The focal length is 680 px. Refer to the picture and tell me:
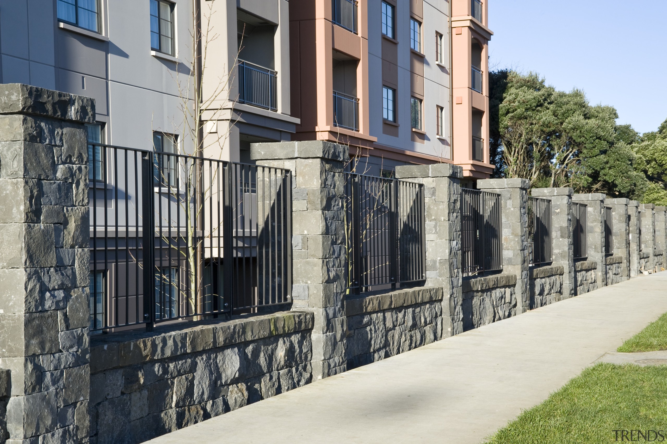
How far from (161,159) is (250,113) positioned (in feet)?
32.2

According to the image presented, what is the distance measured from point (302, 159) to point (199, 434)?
3403mm

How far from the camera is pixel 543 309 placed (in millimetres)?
14969

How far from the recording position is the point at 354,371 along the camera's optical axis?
326 inches

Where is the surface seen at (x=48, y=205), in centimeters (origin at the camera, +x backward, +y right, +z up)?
(-448, -187, 11)

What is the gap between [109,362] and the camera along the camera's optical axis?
5059 millimetres

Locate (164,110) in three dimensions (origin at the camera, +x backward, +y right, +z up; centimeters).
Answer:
(-1441, -358, 235)

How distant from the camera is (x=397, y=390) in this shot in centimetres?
729

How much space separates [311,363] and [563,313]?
815 centimetres

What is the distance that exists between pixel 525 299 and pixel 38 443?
11717 millimetres

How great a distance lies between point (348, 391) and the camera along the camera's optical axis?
7203 mm

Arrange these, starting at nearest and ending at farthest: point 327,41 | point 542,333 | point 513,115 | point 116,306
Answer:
point 116,306
point 542,333
point 327,41
point 513,115

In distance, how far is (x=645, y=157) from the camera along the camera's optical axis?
55.2 m

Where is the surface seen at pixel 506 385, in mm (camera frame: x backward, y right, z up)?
(-7504, 1902, -1794)

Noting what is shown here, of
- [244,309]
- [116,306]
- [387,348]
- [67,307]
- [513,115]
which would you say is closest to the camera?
[67,307]

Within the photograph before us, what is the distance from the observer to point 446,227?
1093 centimetres

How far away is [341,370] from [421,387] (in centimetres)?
112

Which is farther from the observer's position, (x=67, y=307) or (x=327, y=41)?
(x=327, y=41)

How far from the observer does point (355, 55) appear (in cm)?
2027

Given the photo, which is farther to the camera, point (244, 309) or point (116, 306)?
point (244, 309)

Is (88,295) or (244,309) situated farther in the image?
(244,309)

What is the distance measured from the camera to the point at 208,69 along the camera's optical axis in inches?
609

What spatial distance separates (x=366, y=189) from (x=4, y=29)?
21.4 ft
